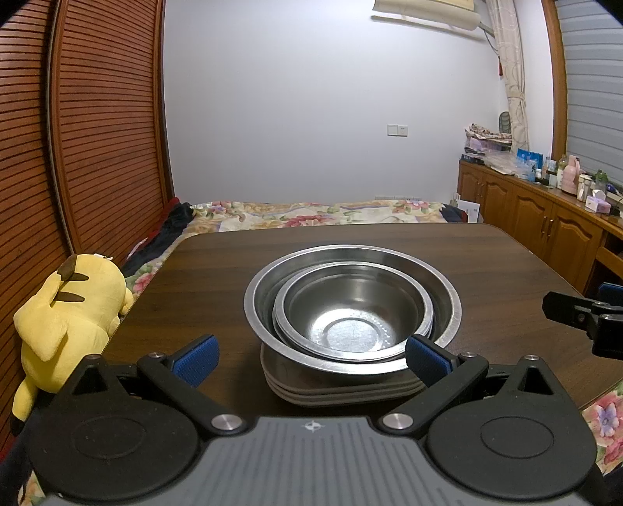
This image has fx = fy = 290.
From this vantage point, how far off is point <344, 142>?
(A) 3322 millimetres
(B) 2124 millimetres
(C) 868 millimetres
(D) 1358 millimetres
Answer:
B
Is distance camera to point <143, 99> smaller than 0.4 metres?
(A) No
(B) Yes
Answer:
A
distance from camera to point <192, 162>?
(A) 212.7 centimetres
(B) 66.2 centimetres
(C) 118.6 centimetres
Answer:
A
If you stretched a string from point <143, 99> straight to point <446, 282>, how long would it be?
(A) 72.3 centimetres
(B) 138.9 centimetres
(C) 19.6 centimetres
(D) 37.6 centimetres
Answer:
B
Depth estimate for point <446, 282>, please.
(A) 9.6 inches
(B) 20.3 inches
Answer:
A
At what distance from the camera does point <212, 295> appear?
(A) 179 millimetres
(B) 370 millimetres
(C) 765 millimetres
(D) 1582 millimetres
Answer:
B
